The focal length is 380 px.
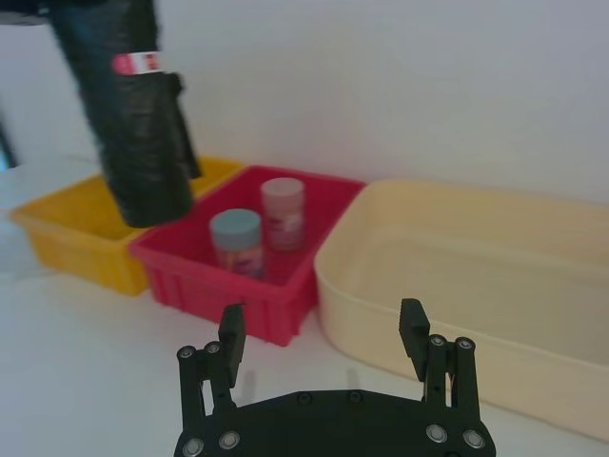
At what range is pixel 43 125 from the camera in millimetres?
704

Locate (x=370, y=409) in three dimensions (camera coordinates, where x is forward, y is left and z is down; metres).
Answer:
(0.109, -0.019, 0.053)

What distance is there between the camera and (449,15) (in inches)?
15.57

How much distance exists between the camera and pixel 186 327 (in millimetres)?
361

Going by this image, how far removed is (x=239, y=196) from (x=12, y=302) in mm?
285

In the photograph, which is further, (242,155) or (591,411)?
(242,155)

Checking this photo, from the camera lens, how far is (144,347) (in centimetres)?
34.2

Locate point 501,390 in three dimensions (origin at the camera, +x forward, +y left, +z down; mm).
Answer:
(270, -143, 119)

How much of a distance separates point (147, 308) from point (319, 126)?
12.50 inches

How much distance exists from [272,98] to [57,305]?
0.365 metres

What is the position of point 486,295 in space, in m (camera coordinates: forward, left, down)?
(0.395, -0.192, 0.071)

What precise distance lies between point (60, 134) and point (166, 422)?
647mm

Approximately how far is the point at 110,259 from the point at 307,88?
0.320 m

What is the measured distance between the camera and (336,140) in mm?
517

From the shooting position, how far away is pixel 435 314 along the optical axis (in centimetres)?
37.7

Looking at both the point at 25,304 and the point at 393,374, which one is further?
the point at 25,304

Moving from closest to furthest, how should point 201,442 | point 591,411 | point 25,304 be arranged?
1. point 201,442
2. point 591,411
3. point 25,304

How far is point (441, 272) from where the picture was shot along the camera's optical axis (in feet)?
1.421

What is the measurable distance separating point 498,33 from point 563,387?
0.339m

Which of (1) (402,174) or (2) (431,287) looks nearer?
(2) (431,287)

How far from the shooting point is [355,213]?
44.2cm

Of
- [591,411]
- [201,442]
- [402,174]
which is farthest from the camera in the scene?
[402,174]

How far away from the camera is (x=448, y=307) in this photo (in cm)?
38.5
